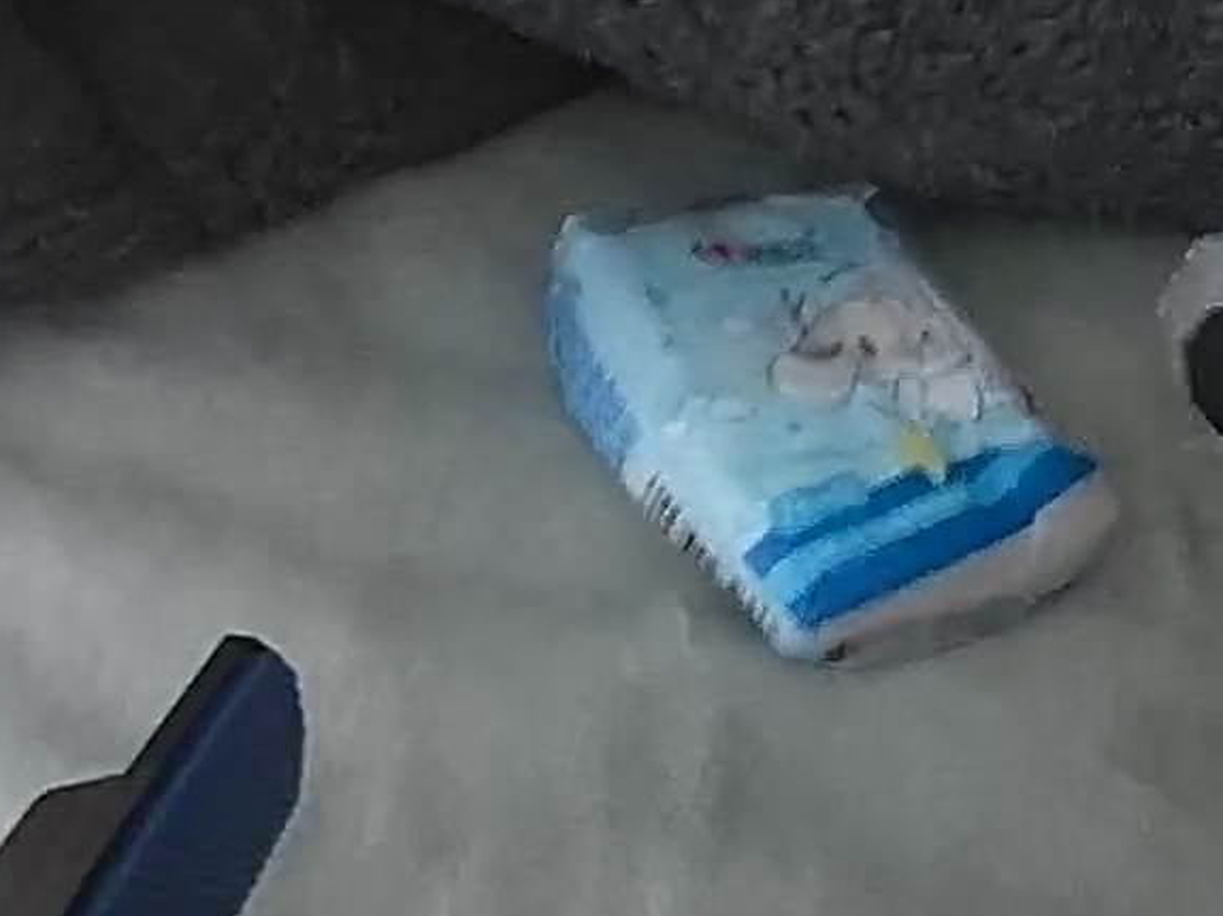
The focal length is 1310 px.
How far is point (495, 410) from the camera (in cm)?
17.3
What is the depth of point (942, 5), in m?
0.165
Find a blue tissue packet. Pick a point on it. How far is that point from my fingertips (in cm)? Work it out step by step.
Where the fingertips would meet: at (783, 638), depth ≈ 13.1 cm
Blue tissue packet: at (768, 361), depth ≈ 16.7 cm
Ahead = object depth − fingertip depth = 16.7 − 13.1 = 3.6 cm
Right of the fingertips ≈ -0.2 cm
Down from the fingertips ≈ -2.7 cm
Straight-line distance = √(ahead² + right² + down²) = √(3.6² + (-0.2)² + (-2.7)²) = 4.5 cm
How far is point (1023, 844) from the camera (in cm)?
13.8
